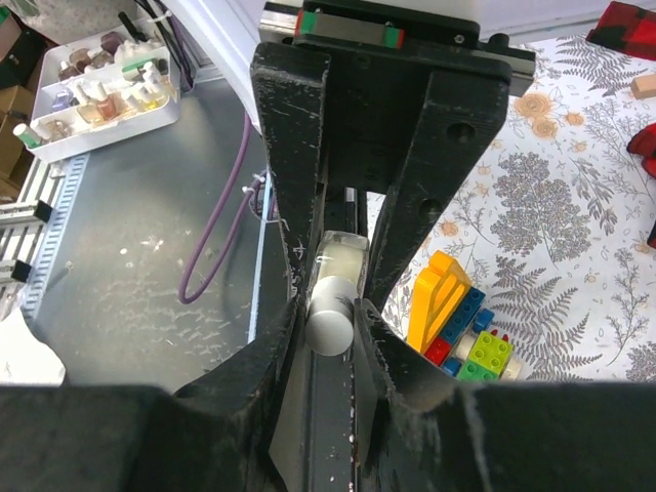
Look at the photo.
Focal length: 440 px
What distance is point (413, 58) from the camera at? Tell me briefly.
Roughly 11.8 cm.

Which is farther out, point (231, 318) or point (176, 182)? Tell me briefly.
Point (176, 182), by depth.

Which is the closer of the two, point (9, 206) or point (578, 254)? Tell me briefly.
Going with point (578, 254).

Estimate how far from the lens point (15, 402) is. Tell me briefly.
Looks like 3.4 cm.

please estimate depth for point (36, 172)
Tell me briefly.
78.0 cm from the camera.

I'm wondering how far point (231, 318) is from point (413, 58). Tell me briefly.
Just about 48.1 cm.

